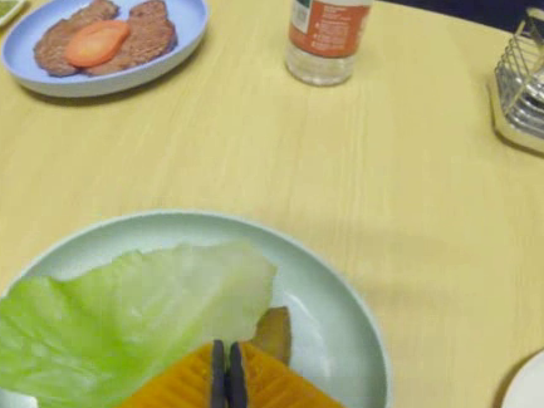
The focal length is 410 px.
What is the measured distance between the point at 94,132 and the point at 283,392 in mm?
256

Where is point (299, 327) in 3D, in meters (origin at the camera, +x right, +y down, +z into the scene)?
(0.015, 0.073, 0.200)

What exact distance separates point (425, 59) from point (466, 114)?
91mm

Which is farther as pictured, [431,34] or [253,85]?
[431,34]

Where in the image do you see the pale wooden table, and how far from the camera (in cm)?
(424, 190), 27.5 cm

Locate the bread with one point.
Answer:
[275, 332]

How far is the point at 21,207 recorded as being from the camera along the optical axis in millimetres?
237

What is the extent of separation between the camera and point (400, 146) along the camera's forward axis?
0.300m

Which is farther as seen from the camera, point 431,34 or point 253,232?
point 431,34

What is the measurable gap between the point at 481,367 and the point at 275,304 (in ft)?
0.439

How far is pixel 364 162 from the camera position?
28.7cm

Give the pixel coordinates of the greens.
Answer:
(121, 323)

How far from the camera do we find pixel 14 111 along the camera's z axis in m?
0.290

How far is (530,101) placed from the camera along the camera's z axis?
0.919 ft

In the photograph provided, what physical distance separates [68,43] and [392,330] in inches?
14.38

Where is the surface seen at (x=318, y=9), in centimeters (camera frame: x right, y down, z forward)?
(3.7, -16.0, 26.0)

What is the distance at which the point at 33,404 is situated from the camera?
0.508 feet

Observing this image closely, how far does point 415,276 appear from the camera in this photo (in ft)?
0.764

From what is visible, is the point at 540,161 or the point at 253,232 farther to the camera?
the point at 540,161

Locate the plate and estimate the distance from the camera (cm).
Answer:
(342,310), 19.4 cm

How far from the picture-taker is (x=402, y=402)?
0.185m
